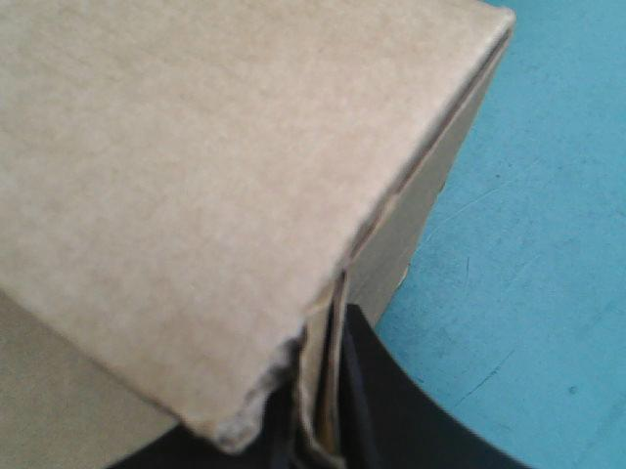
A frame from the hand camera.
Q1. Need depth of the point at <167, 215> from the camera.
[A] 13.9 cm
[B] 23.1 cm
[C] 5.0 cm
[D] 8.4 cm
A1. D

Q2. Find which of the point at <537, 293> and the folded wall at pixel <196, 175> lies farther from the camera.
[A] the folded wall at pixel <196, 175>
[B] the point at <537, 293>
A2. B

Q3. The folded wall at pixel <196, 175> and the point at <78, 124>: distance?
[A] 5.4 cm
[B] 2.6 cm
A3. B

Q4. Please compare the point at <78, 66> and the point at <591, 343> and say which is nearer to the camera.
[A] the point at <78, 66>
[B] the point at <591, 343>
A4. A

